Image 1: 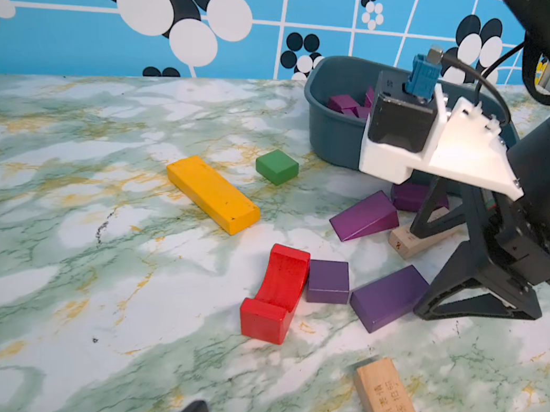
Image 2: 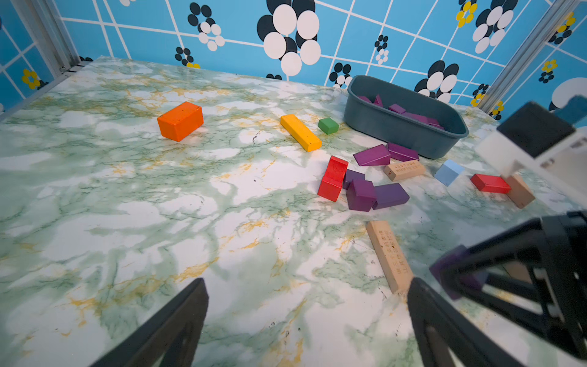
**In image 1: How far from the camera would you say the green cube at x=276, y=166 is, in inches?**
Along the camera's viewing axis, the green cube at x=276, y=166 is 14.5in out.

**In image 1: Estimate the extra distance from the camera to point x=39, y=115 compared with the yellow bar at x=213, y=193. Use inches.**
The depth gap between the yellow bar at x=213, y=193 and the farther point x=39, y=115 is 3.8in.

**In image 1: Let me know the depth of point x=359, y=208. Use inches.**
Point x=359, y=208 lies at roughly 13.0in from the camera.

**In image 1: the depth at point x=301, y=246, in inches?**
The distance from the camera to point x=301, y=246 comes out to 12.3in.

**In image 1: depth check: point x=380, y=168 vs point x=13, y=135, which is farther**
From the camera's viewpoint, the farther of point x=380, y=168 and point x=13, y=135 is point x=13, y=135.

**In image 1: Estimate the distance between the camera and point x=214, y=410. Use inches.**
As far as I can tell, point x=214, y=410 is 8.6in from the camera.

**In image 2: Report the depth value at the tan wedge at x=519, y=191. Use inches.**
The camera sees the tan wedge at x=519, y=191 at a depth of 14.6in.

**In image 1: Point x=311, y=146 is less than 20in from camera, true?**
yep

